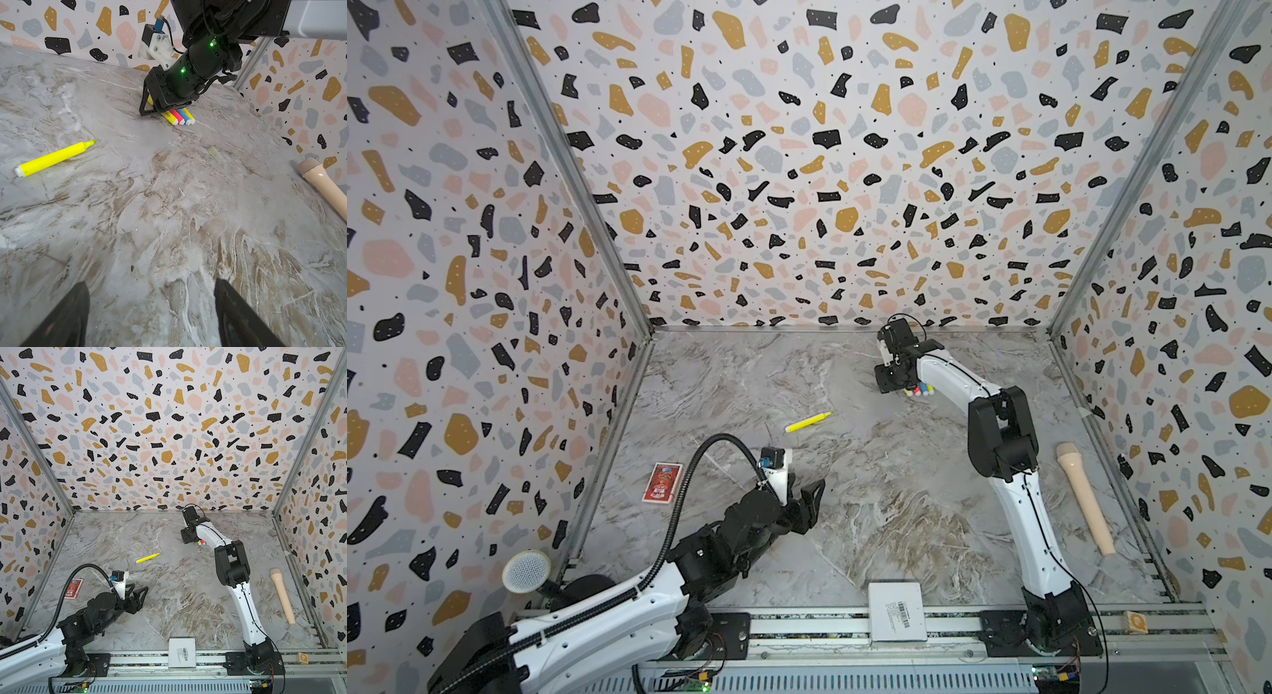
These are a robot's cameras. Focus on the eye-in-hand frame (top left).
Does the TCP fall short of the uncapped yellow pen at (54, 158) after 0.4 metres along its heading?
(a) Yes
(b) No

b

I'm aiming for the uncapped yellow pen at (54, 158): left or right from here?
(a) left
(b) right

a

